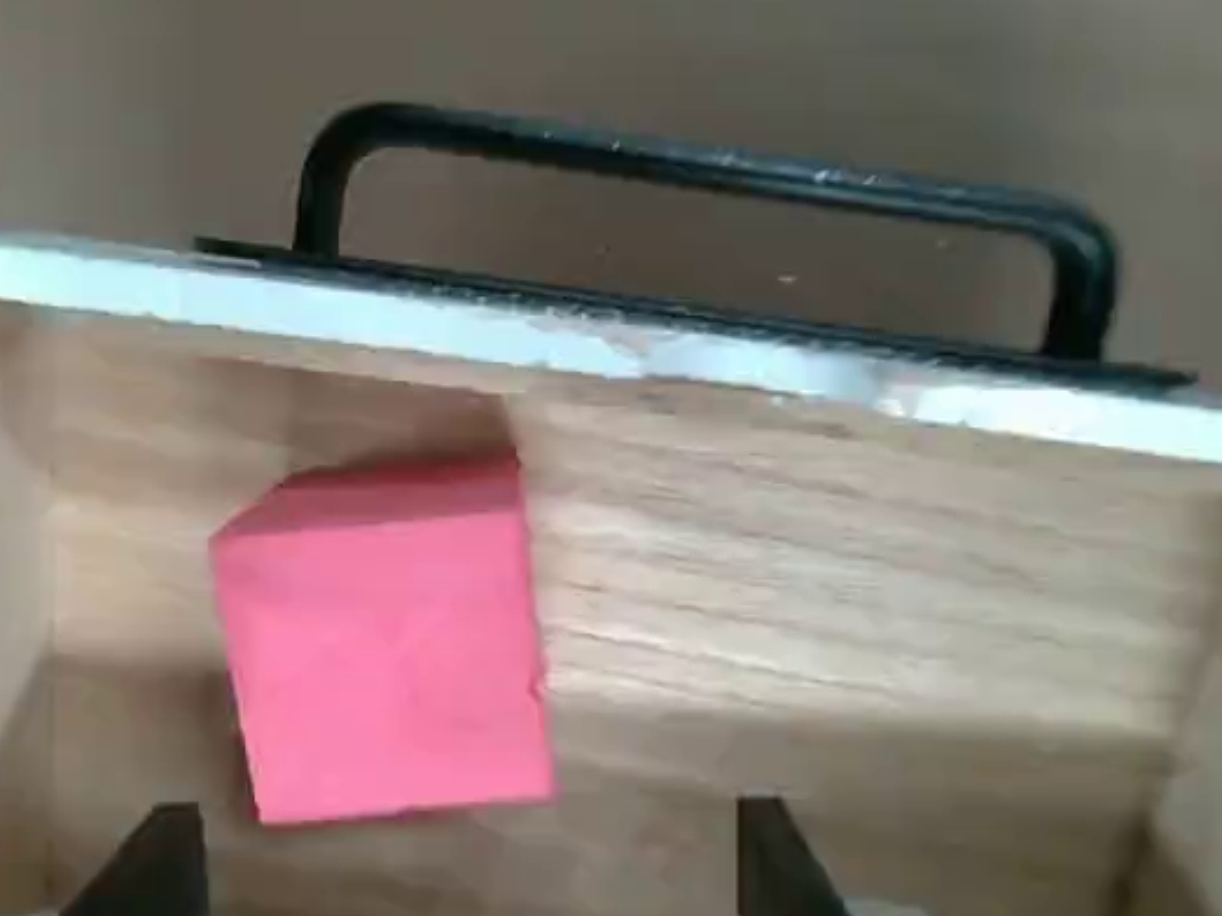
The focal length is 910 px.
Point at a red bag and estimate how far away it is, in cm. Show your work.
Pixel: (393, 639)
Opposite edges: (227, 658), (536, 621)
Span in pixels = √((536 - 227)² + (658 - 621)²) = 311 px
Real span ≈ 5.6 cm
Distance from the camera = focal length · real span / span in pixels = 910 · 5.6 / 311 = 16.4 cm
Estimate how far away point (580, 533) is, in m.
0.224
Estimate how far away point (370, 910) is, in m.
0.251
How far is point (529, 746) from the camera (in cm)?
16.9
